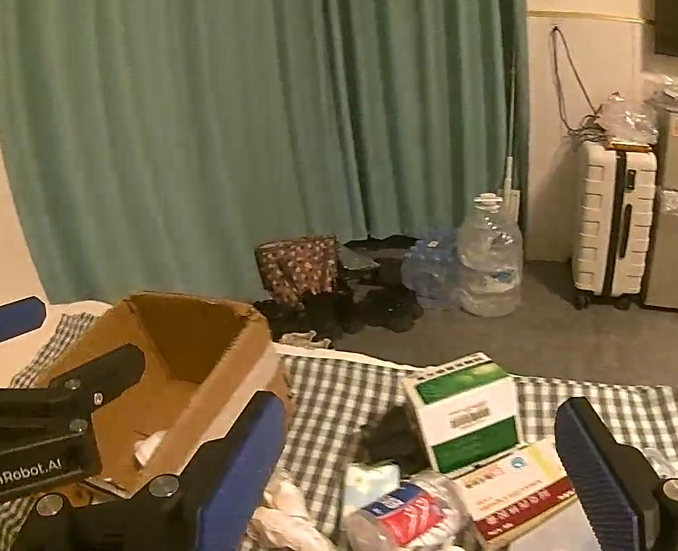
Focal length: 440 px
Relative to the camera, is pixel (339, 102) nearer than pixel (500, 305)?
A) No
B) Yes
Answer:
A
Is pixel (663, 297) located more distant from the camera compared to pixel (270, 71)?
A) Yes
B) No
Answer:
B
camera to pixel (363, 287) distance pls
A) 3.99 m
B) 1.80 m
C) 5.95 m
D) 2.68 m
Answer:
B
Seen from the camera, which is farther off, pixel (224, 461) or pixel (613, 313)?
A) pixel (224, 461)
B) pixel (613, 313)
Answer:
B
